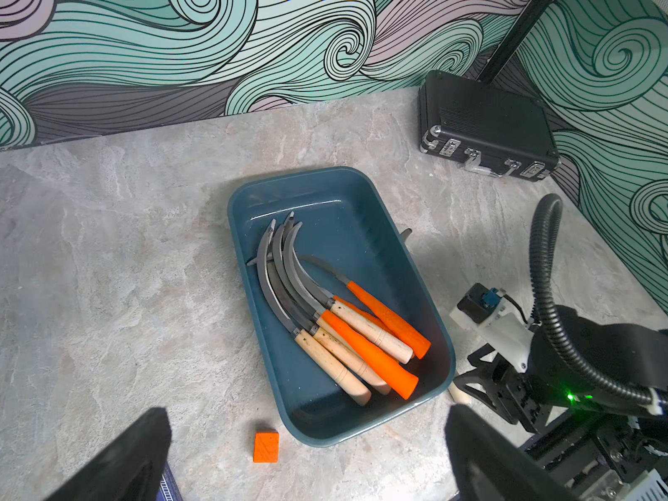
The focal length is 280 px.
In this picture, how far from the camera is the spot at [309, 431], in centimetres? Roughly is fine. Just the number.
34
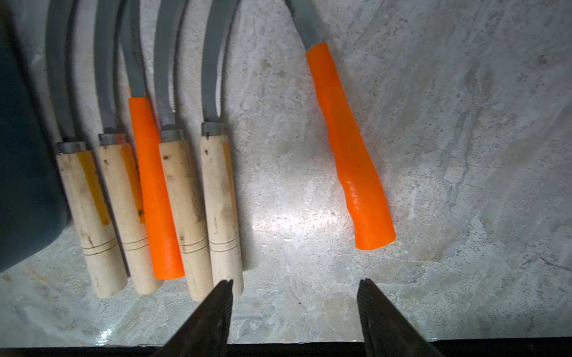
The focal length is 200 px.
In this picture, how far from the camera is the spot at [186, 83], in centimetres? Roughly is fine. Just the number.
15
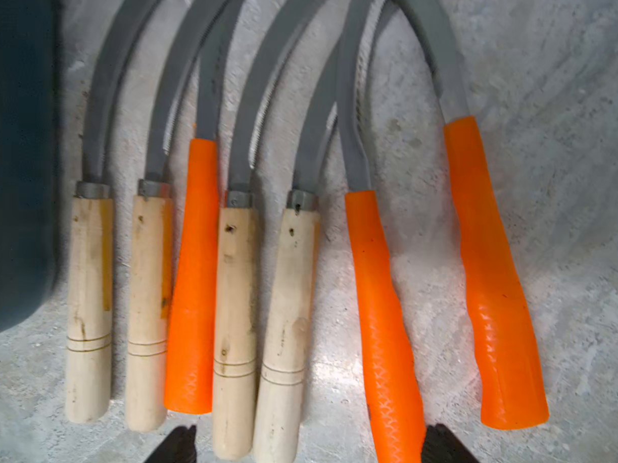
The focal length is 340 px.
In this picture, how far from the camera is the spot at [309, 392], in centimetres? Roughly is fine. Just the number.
20
